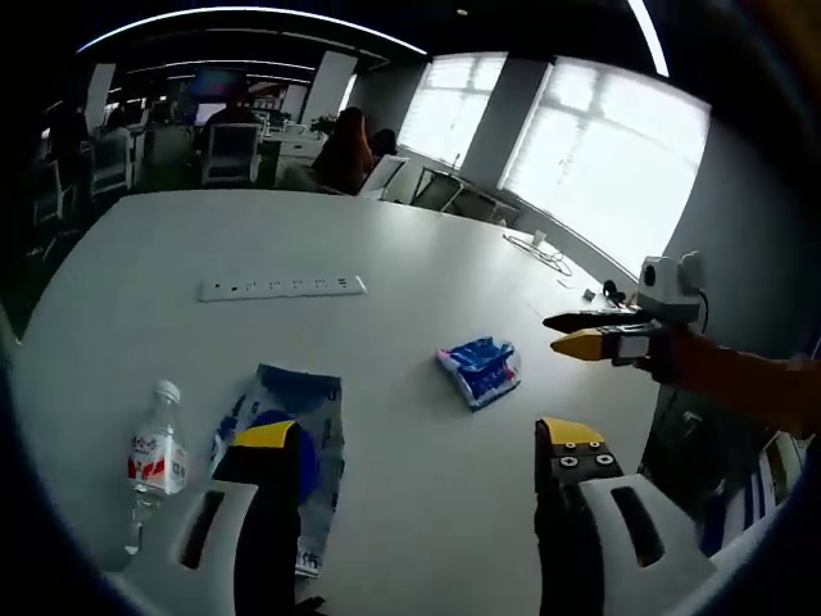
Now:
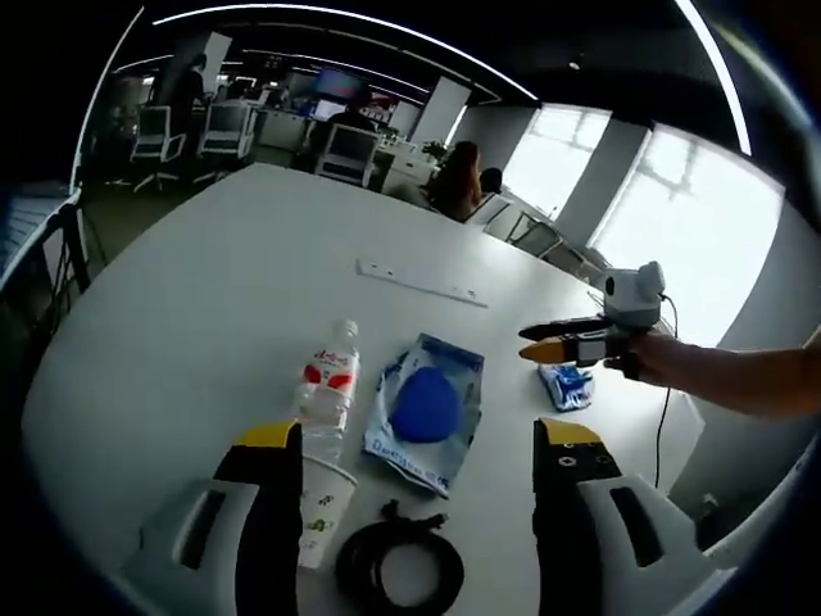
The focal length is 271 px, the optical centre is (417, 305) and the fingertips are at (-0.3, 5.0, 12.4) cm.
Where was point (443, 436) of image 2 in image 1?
[300, 501]
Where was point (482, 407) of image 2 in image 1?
[347, 449]
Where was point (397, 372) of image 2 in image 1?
[232, 429]
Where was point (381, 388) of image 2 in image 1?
[215, 455]
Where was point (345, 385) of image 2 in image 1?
[158, 474]
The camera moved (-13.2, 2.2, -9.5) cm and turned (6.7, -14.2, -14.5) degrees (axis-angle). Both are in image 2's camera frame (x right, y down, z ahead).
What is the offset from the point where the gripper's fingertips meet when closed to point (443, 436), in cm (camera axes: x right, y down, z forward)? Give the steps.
In image 1: (300, 501)
Lens distortion: too large to triangulate
Estimated depth ≈ 27.6 cm
Right of the camera ≈ 2.9 cm
Down from the camera ≈ 14.7 cm
From the fingertips = (right, down, depth) - fingertips = (2.9, 14.7, 27.6) - (-0.3, 5.0, 12.4) = (3.2, 9.7, 15.2) cm
Between the fingers? no
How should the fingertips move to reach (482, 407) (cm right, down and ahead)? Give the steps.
In image 1: (347, 449)
Lens distortion: too large to triangulate
Estimated depth ≈ 34.7 cm
Right of the camera ≈ 9.1 cm
Down from the camera ≈ 14.0 cm
From the fingertips = (right, down, depth) - fingertips = (9.1, 14.0, 34.7) - (-0.3, 5.0, 12.4) = (9.4, 9.0, 22.3) cm
Between the fingers? no
